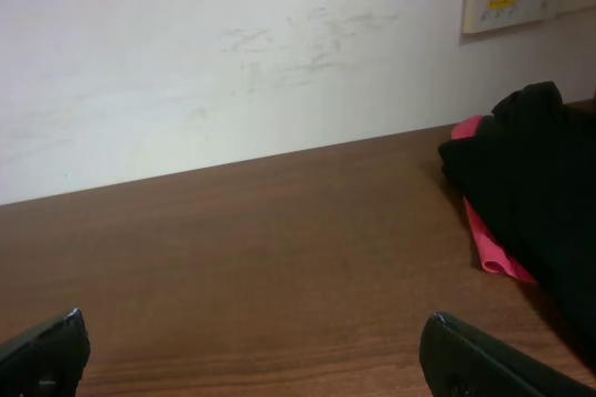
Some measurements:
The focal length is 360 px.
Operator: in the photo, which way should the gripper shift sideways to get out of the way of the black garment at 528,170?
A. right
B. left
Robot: B.
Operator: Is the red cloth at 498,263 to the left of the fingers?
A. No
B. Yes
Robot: A.
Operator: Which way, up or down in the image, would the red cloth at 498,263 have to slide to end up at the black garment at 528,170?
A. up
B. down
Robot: A.
